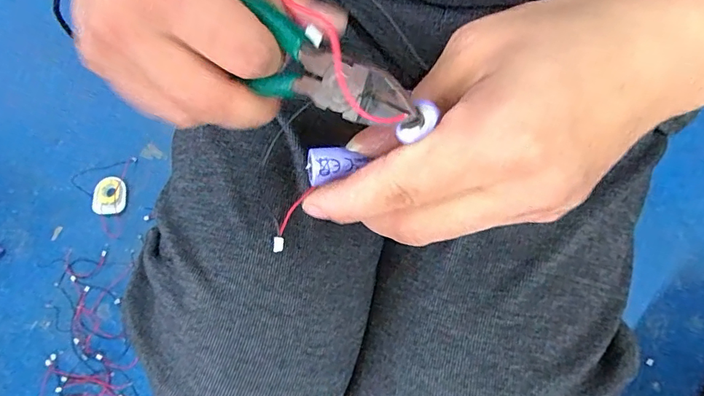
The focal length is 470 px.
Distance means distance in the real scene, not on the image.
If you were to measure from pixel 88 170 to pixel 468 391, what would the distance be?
2.259ft

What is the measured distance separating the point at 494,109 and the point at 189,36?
0.097 metres

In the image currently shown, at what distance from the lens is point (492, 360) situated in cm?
22.5

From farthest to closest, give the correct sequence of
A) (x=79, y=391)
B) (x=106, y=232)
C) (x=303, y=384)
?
(x=106, y=232), (x=79, y=391), (x=303, y=384)

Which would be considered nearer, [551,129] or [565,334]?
[551,129]

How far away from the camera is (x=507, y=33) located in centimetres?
14.5

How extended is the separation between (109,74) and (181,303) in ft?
0.364

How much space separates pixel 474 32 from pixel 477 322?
14.0cm

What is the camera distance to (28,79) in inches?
29.48

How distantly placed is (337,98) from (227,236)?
0.109 m

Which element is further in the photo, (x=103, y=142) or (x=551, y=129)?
(x=103, y=142)

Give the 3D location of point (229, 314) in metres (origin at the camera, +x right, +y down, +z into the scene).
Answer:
(-0.057, 0.054, 0.215)

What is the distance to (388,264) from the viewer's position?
0.903ft

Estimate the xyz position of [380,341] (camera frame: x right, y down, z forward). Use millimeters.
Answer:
(15, 77, 253)

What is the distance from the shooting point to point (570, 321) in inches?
9.42

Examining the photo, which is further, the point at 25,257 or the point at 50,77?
the point at 50,77

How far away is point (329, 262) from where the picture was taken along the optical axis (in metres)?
0.239

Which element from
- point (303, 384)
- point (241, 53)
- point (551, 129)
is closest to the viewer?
point (551, 129)

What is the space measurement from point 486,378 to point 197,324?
137 mm

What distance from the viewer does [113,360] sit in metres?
0.633

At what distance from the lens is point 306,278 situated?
230 millimetres

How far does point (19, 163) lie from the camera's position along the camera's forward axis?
0.714 m

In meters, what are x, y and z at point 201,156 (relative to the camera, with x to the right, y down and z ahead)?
(-0.084, -0.023, 0.255)
